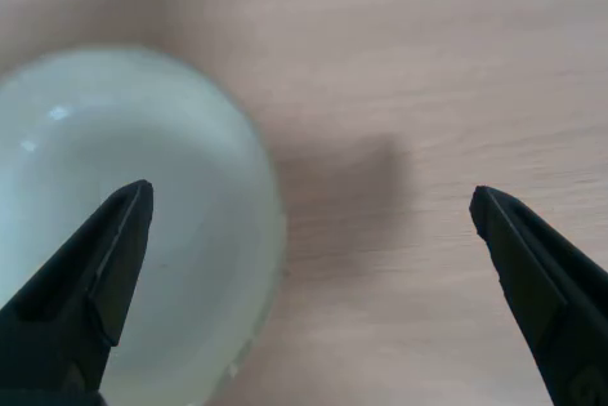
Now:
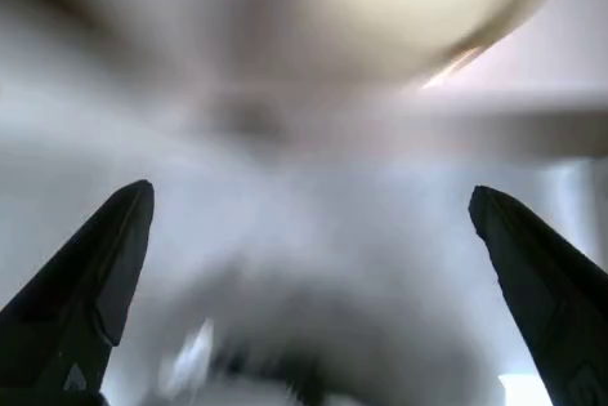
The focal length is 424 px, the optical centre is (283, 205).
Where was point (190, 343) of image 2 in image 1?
out of view
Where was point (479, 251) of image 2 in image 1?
[373, 357]
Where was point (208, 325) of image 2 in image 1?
out of view
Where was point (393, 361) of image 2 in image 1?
out of view
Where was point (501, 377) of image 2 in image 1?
out of view
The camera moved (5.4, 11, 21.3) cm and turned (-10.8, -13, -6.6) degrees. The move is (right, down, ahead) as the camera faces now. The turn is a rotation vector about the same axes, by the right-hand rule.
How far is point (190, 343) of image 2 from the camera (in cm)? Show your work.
Match in image 1: out of view, so can't triangulate
Depth by eye ≈ 79.4 cm
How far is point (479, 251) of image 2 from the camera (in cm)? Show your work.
Match in image 1: (373, 357)
Lens distortion: small
With the camera's turn undone = (373, 357) rotated by (10.8, 13, 6.6) degrees = (458, 294)
Disparity in y = 294 − 251 = 43 px
Pixels from centre = 294 − 205 = 89 px
Depth = (focal length × move down − pixels from centre × move ahead) ÷ disparity = (424 × 11 − 89 × 21.3) ÷ 43 = (4664 − 1895.7) ÷ 43 = 2768.3 ÷ 43 = 64.4 cm
